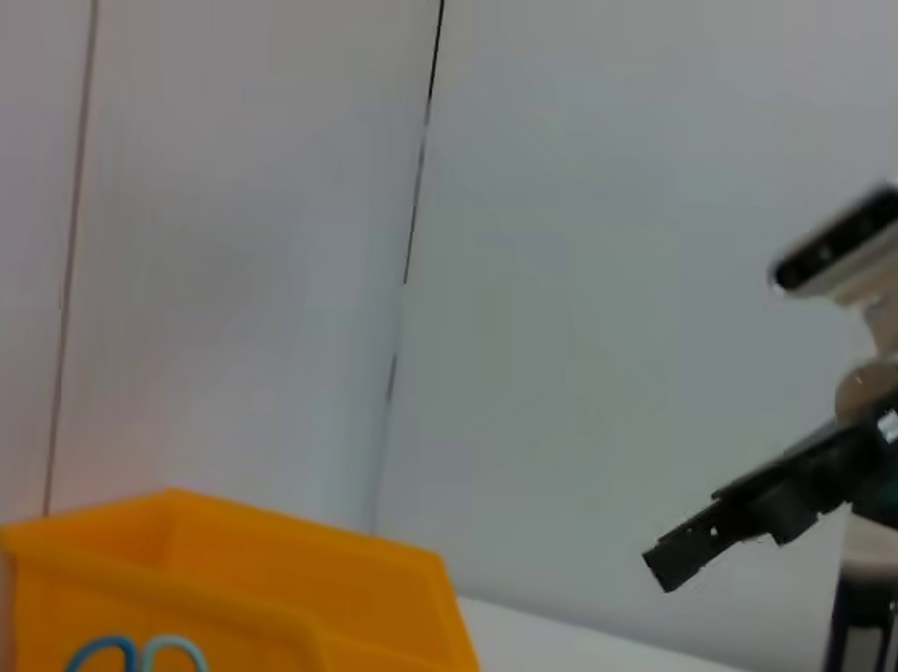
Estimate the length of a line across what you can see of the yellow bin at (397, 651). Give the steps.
Real size ≈ 24.1 cm
Opposite edges: (14, 602), (477, 668)
Size in the image = sqrt((477 - 14)^2 + (668 - 602)^2) = 468 px
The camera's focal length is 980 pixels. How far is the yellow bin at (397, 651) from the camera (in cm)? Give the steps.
Distance = focal length * real size / size in the image = 980 * 24.1 / 468 = 50.5 cm
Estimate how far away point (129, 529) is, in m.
0.57
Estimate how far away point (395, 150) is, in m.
0.83
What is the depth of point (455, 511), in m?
0.89
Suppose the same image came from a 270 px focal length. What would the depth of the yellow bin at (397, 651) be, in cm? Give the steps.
Distance = focal length * real size / size in the image = 270 * 24.1 / 468 = 13.9 cm
